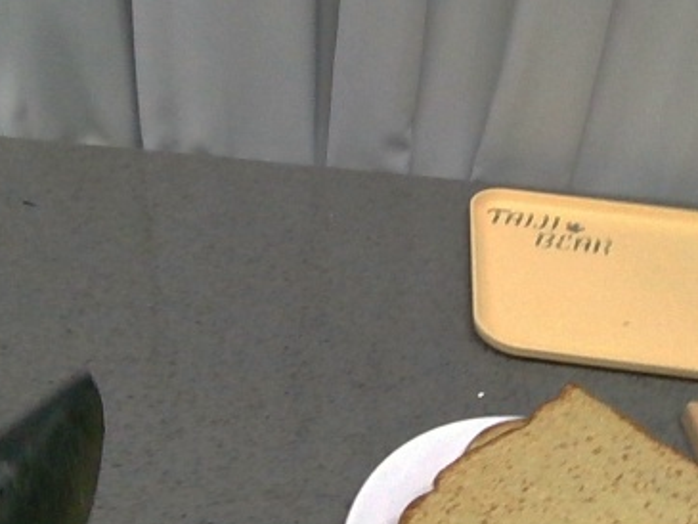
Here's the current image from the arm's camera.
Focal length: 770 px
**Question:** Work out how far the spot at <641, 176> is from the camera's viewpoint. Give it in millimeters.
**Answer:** 737 millimeters

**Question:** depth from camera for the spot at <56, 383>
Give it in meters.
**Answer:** 0.485 meters

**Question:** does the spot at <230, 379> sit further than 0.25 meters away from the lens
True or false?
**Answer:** true

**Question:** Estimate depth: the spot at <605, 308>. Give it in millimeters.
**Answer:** 590 millimeters

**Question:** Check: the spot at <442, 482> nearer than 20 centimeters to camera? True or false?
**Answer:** false

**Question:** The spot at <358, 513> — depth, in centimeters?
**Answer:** 37.8 centimeters

